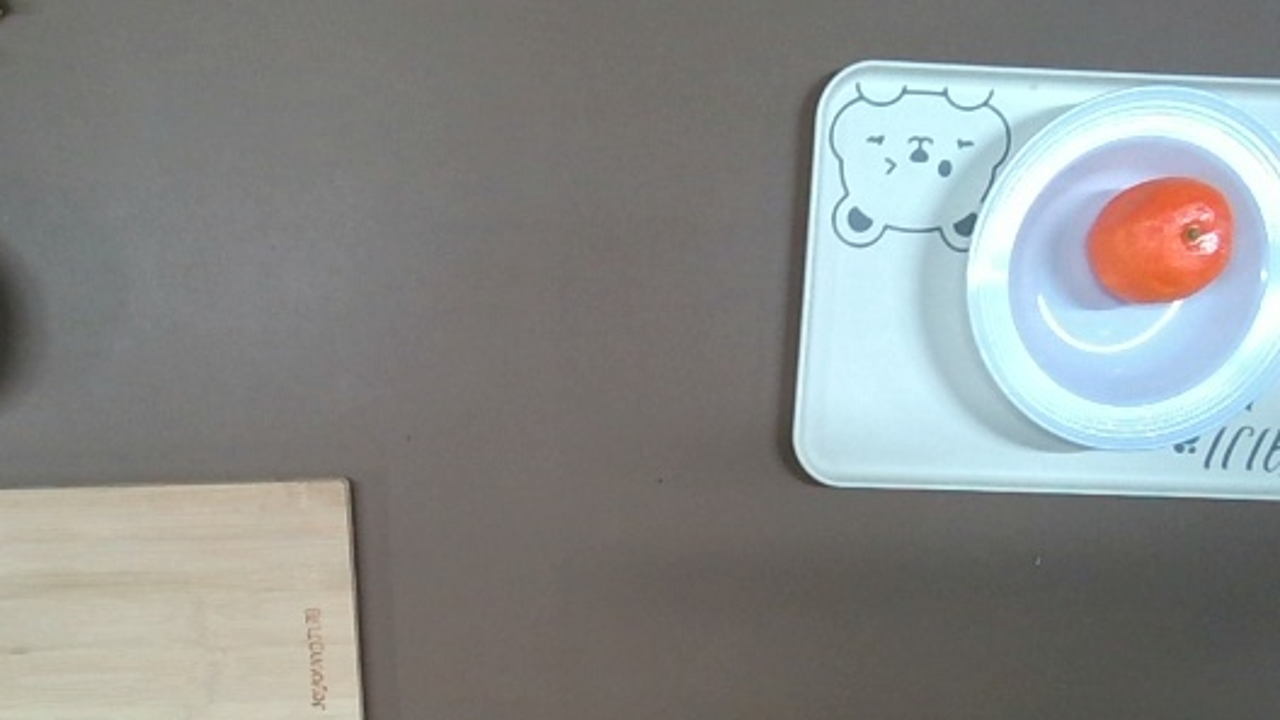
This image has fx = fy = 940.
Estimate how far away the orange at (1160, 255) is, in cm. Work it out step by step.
Physical size: about 7.2 cm
Edge pixels: (1160, 180), (1160, 301)
Size in pixels = 301 - 180 = 121 px
Depth = focal length * physical size / size in pixels = 940 * 7.2 / 121 = 55.9 cm
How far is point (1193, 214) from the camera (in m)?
0.540
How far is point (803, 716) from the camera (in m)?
0.644
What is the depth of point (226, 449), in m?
0.611
